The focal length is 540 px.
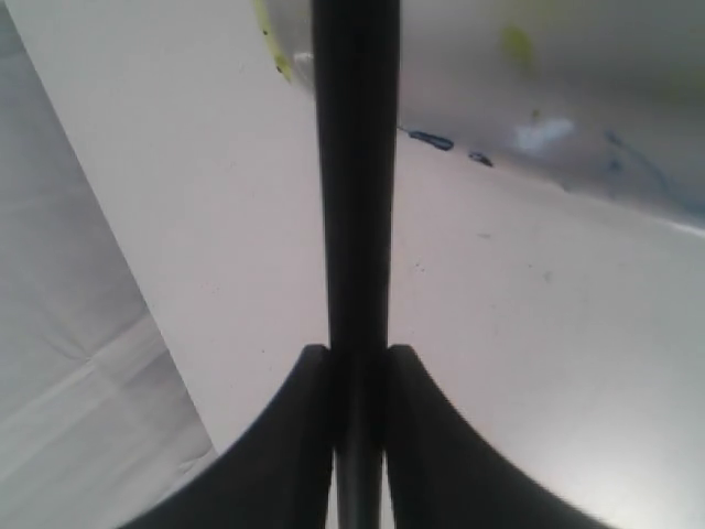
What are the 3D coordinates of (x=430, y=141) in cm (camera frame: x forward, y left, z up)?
(13.7, -2.0, 2.5)

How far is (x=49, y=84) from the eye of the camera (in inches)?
14.71

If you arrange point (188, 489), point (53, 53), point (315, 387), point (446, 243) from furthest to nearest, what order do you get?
point (53, 53), point (446, 243), point (315, 387), point (188, 489)

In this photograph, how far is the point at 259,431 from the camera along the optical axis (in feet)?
0.270

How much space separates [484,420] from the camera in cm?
21.1

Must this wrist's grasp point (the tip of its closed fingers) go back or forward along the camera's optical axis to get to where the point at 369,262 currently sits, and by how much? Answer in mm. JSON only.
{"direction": "back", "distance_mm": 29}

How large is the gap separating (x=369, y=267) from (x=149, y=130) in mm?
238

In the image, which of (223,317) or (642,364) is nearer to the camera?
(642,364)

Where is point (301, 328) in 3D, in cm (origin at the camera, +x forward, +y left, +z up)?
(29.0, 2.7, -4.8)

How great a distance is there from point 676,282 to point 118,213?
0.392 metres

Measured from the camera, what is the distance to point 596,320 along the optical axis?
14.6cm

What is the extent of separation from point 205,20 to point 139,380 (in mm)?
520

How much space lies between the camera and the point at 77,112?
36.2 cm

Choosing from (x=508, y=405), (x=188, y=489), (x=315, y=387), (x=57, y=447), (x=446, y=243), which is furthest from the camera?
(x=57, y=447)

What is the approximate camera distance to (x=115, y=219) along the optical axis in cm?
44.2

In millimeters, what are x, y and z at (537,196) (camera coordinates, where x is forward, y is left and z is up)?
(139, -47, 11)

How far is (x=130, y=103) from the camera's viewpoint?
289mm

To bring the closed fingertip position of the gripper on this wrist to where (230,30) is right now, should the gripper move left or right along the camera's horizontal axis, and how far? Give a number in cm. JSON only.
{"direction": "left", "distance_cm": 4.4}

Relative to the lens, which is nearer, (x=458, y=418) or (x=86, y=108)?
(x=458, y=418)

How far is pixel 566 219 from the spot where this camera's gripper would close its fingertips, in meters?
0.066

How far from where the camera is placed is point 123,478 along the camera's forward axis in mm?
665

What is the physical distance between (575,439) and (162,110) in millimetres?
227

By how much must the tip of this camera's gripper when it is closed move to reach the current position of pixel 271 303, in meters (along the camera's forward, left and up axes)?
(0.182, 0.046, -0.004)

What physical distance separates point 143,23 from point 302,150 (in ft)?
0.322

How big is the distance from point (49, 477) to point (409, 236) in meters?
0.582

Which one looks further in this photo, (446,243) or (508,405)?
(508,405)

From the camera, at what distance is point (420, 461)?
74 mm
